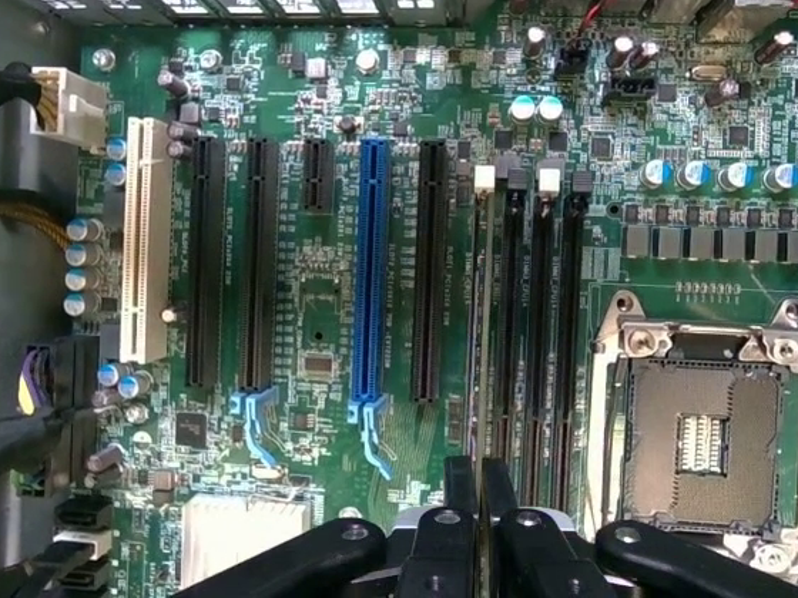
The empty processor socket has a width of five centimetres.
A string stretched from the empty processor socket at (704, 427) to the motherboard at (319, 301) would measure fourteen centimetres.
